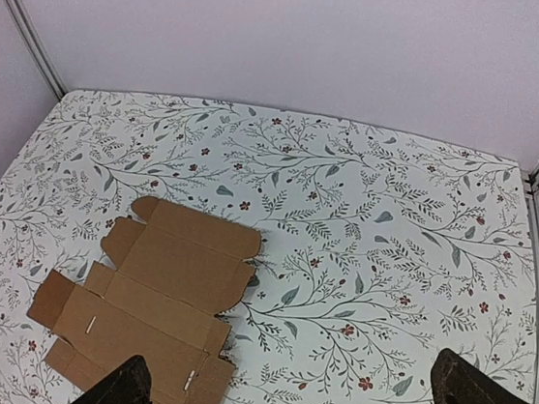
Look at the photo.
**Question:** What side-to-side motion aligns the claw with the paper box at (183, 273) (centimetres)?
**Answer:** left: 14.8 centimetres

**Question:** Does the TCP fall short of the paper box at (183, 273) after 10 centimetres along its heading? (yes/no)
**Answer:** yes

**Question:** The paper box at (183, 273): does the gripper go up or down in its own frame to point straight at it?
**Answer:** down

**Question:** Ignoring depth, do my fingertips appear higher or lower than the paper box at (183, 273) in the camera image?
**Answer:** lower

